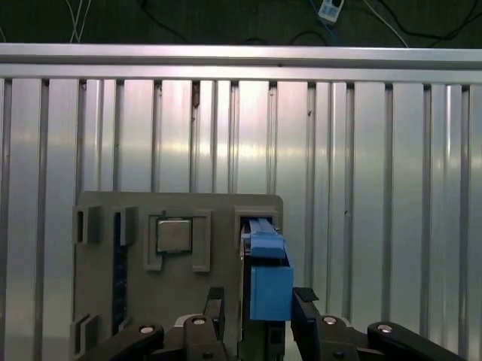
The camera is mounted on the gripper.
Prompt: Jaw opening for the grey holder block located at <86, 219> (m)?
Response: 0.025 m.

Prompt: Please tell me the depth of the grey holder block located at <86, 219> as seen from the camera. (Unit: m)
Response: 0.277 m.

